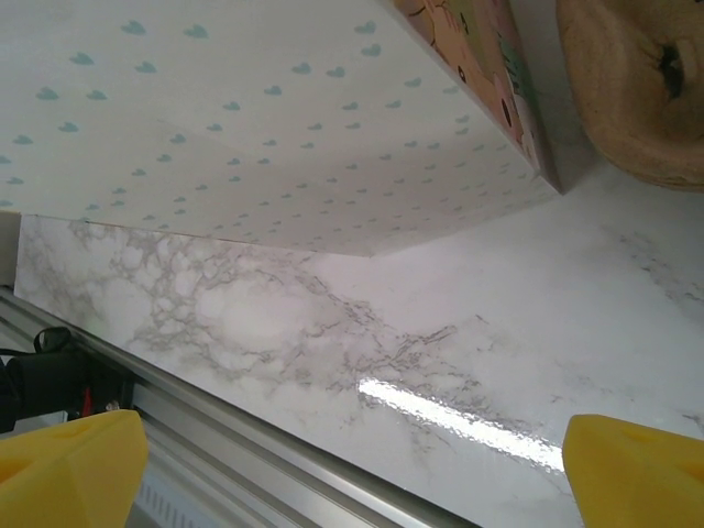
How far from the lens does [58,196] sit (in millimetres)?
110

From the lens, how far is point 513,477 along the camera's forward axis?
21.3cm

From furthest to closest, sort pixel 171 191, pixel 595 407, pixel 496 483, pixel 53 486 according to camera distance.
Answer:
pixel 496 483, pixel 595 407, pixel 171 191, pixel 53 486

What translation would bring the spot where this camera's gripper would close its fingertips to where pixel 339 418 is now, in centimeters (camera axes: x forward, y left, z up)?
(18.3, 0.9, -6.0)

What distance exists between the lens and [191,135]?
96 mm

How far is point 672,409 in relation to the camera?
0.583 feet

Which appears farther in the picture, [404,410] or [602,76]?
[404,410]

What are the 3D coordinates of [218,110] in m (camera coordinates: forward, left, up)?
(0.088, 0.027, 0.032)

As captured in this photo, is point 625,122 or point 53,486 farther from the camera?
point 625,122

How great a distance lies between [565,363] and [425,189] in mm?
113

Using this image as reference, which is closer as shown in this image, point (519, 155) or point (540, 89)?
point (519, 155)

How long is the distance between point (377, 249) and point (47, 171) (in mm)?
166

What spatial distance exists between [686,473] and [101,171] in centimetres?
13.0

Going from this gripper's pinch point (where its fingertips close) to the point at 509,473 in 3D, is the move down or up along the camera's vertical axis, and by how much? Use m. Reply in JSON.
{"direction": "down", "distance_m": 0.067}

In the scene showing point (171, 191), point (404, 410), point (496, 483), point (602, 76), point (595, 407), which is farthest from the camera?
point (404, 410)

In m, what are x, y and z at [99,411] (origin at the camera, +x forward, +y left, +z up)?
(0.439, 0.258, -0.148)

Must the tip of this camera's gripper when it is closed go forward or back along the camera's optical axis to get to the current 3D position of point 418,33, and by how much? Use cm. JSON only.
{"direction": "back", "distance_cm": 1.7}

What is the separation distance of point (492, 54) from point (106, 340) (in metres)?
0.468

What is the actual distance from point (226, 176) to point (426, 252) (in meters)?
0.149

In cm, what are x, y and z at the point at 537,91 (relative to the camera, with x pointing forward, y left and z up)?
(21.3, -9.2, 8.7)

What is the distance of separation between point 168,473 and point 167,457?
0.014 metres

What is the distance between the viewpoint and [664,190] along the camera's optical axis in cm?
18.2

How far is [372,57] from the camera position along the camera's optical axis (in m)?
0.080

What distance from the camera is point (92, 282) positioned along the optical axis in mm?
479

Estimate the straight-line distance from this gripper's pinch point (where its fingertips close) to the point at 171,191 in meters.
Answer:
0.082

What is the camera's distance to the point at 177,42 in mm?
69

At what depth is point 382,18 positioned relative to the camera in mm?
70
